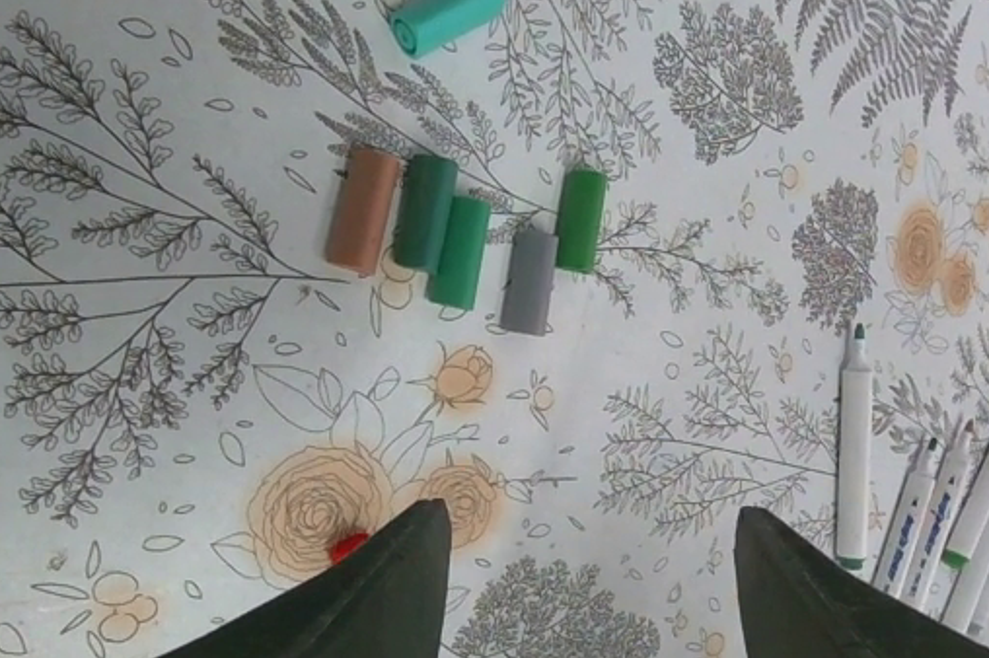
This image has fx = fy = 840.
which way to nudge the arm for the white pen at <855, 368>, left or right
right

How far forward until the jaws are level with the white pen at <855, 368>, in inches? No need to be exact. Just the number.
6

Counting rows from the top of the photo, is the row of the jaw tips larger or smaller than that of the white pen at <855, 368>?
larger

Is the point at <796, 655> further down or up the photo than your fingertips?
down

